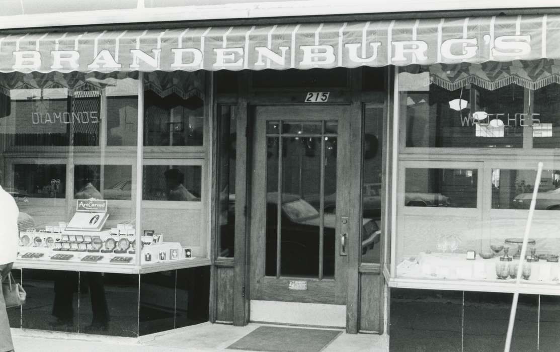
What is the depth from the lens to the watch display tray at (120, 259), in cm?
685.5
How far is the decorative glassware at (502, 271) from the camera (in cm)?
601.6
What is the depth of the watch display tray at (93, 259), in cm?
694.9
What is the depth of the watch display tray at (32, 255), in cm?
711.7
